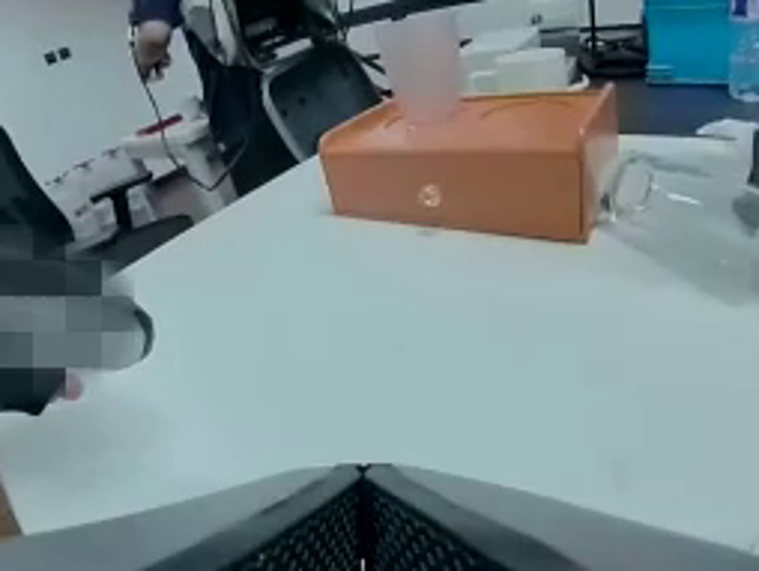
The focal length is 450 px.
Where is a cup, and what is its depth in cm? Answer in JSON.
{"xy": [428, 70], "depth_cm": 38.3}
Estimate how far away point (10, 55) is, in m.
2.758
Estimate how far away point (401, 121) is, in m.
0.445
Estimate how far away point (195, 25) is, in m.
0.974
